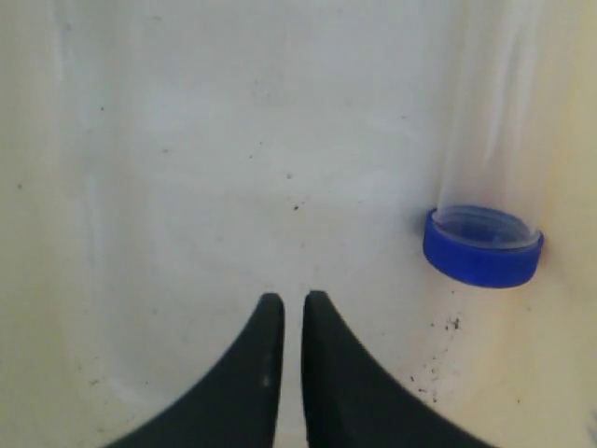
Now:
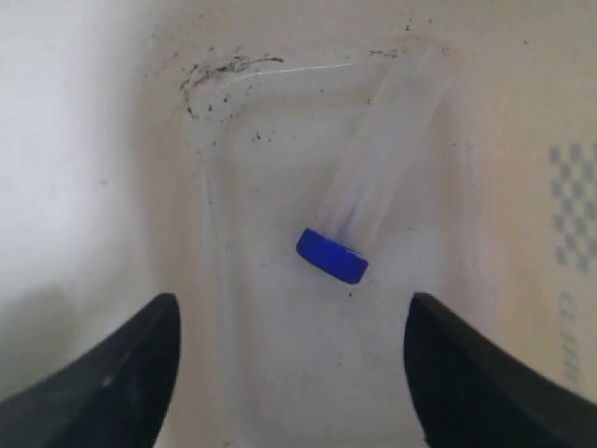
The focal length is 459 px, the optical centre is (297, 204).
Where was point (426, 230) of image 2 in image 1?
[430, 124]
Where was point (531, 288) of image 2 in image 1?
[582, 238]
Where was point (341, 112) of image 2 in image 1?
out of view
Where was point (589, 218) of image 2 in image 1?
out of view
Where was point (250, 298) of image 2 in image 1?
[140, 203]
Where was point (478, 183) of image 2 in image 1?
[531, 56]
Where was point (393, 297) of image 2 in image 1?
[361, 219]
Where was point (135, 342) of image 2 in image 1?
on the gripper
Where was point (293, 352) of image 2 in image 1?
[205, 283]
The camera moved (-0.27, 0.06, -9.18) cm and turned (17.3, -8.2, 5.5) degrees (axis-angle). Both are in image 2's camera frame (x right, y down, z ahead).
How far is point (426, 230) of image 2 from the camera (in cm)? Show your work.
Match in image 1: (430, 124)
Lens distortion: small
Corrected for the turn = (430, 124) rotated by (-17.3, 8.2, -5.5) degrees = (501, 247)
Disparity in x = 501 − 426 = 75 px
Pixels from centre = 501 − 297 = 204 px
Depth = (focal length × move right − pixels from centre × move ahead) / disparity = (459 × (-0.27) − 204 × (-9.18)) / 75 = (-123.93 − (-1872.72)) / 75 = 1748.79 / 75 = 23.3 cm
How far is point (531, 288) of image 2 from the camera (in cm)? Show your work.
Match in image 1: (582, 238)
Lens distortion: small
Corrected for the turn = (582, 238) rotated by (-17.3, 8.2, -5.5) degrees = (717, 360)
Disparity in x = 717 − 531 = 186 px
Pixels from centre = 717 − 297 = 420 px
Depth = (focal length × move right − pixels from centre × move ahead) / disparity = (459 × (-0.27) − 420 × (-9.18)) / 186 = (-123.93 − (-3855.6)) / 186 = 3731.67 / 186 = 20.1 cm
